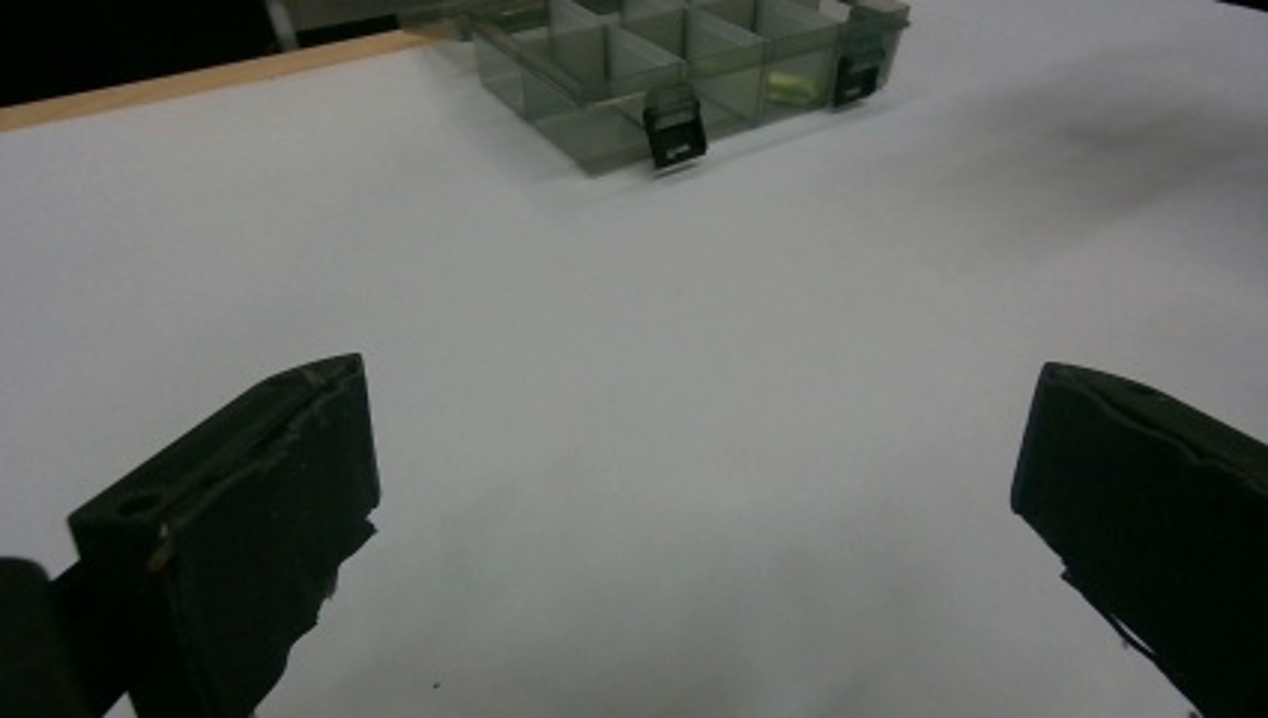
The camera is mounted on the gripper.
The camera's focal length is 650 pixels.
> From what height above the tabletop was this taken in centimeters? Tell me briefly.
It's 15.3 centimetres up.
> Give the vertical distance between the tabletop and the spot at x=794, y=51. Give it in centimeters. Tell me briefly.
It's 3.5 centimetres up.
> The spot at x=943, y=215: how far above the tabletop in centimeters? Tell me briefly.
It's 0.0 centimetres up.
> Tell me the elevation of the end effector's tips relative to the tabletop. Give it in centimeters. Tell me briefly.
The drop is 6.6 centimetres.
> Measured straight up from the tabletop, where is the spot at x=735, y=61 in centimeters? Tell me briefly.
It's 3.7 centimetres up.
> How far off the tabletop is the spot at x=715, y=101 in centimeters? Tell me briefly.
It's 2.1 centimetres up.
